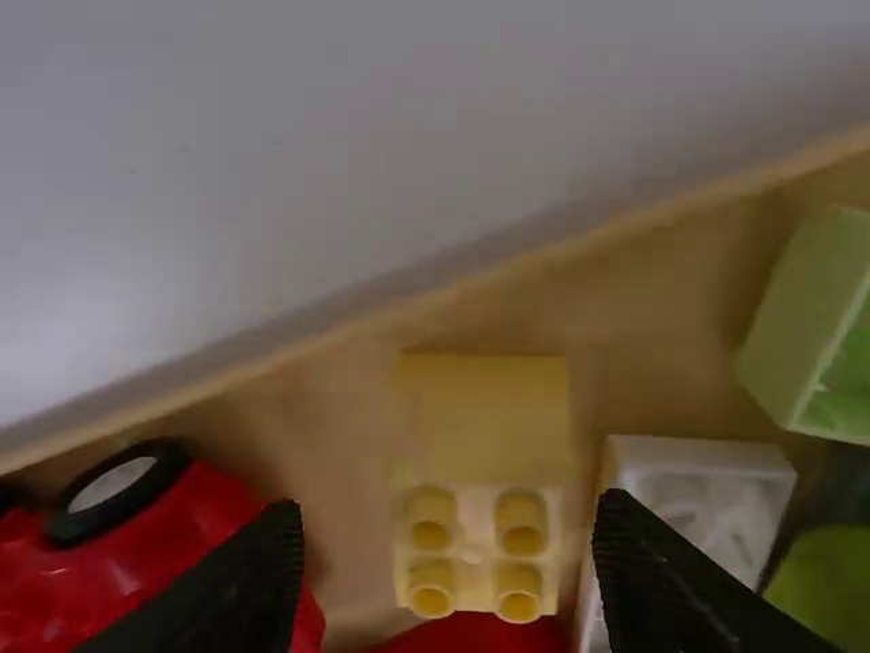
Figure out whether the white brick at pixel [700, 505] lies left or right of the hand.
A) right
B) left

A

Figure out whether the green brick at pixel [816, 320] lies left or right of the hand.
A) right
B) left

A

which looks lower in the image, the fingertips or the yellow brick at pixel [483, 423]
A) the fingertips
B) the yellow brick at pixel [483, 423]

A

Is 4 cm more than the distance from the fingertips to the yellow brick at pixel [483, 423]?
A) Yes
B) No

A

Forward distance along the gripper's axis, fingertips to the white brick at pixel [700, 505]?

9 mm

